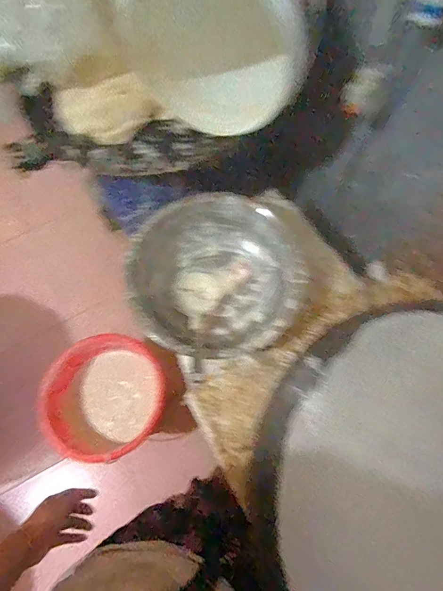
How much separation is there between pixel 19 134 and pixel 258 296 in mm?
736

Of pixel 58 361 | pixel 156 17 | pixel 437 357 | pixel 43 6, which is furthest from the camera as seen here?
pixel 58 361

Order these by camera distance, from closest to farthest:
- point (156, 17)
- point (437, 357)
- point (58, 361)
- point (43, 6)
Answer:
point (437, 357) < point (43, 6) < point (156, 17) < point (58, 361)

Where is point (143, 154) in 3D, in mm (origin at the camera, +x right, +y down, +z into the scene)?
(-175, -316, 784)

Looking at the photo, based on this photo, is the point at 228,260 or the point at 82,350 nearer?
the point at 228,260

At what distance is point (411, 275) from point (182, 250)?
0.572 metres

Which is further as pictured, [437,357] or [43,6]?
[43,6]

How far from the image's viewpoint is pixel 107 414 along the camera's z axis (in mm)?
1152

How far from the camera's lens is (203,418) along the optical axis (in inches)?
30.16

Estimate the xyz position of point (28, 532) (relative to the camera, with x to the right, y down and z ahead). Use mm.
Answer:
(-284, 349, 514)

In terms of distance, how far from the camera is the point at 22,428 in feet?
4.254

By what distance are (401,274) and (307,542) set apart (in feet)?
2.051

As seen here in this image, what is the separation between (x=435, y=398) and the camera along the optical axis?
1.723 feet

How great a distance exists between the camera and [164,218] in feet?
2.832

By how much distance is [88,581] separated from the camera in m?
0.458

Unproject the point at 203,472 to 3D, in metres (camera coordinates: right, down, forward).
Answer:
(-0.064, 0.639, 1.255)

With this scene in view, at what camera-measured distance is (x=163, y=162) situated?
799 millimetres

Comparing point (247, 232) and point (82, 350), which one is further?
point (82, 350)

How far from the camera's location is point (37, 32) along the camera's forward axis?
0.697 m

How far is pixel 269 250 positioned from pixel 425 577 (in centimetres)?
66.6

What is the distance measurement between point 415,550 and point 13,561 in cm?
56.6

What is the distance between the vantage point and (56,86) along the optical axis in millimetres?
815

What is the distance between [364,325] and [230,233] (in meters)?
0.463
